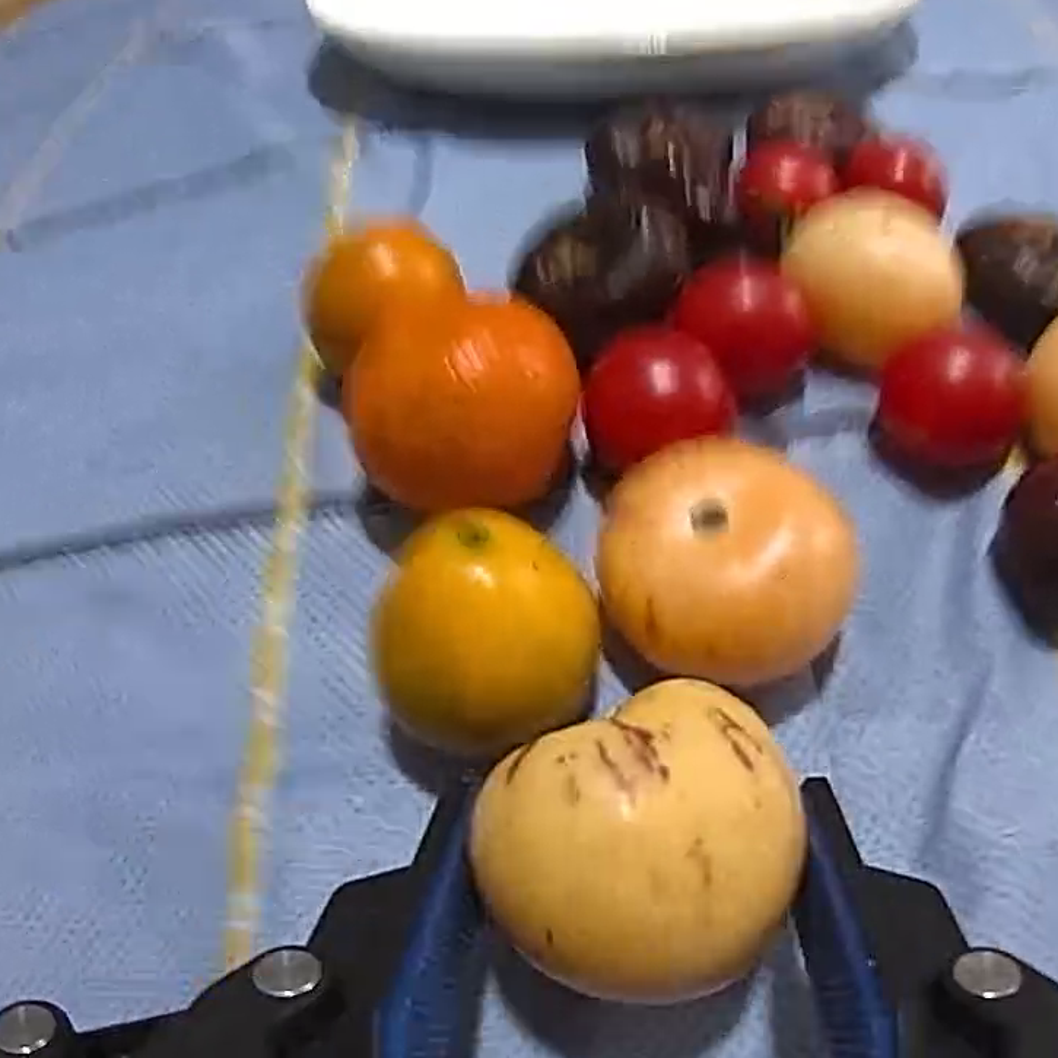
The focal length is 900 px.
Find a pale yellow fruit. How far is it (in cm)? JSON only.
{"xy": [641, 842], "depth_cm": 9.4}
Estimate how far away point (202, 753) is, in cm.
15.2
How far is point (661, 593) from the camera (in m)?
0.14
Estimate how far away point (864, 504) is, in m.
0.18
